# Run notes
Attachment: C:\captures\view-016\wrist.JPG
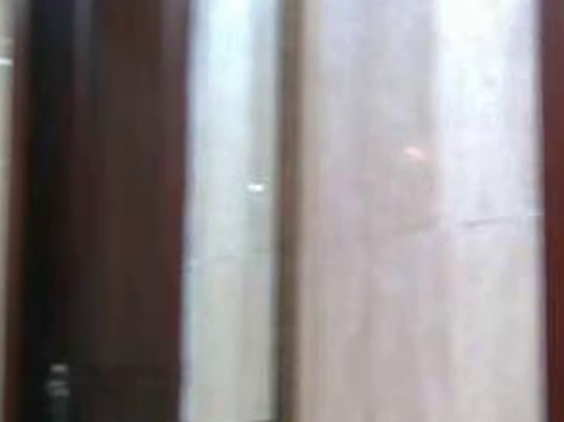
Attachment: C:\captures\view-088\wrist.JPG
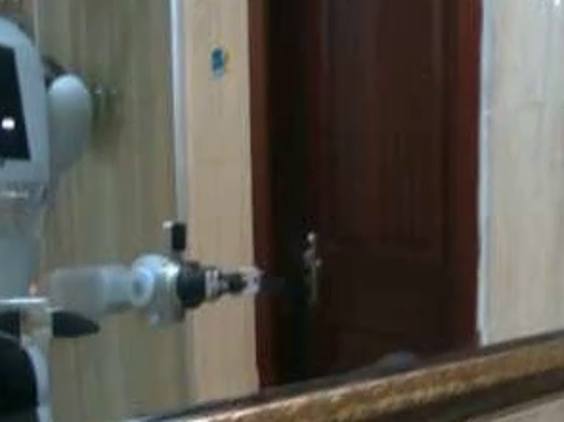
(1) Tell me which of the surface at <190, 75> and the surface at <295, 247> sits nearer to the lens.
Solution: surface at <295, 247>
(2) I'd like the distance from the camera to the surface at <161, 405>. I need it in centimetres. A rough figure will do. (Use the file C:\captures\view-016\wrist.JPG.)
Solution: 122
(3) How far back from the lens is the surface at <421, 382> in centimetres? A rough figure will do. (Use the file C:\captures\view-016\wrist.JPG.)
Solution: 87
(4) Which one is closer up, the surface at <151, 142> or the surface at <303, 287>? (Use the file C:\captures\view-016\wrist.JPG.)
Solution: surface at <303, 287>
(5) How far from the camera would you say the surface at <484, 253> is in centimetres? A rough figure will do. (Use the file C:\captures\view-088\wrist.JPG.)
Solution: 102
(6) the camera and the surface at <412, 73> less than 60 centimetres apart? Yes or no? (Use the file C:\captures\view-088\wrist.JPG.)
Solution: No
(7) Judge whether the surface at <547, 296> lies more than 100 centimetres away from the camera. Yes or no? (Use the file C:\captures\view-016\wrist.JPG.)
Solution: No
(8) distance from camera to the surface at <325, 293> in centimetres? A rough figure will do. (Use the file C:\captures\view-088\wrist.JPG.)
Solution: 155
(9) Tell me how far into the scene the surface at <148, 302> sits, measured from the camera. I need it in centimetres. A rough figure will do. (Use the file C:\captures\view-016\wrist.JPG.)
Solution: 128
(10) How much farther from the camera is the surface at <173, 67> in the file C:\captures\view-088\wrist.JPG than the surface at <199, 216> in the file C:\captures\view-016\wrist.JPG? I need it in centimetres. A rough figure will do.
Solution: 78
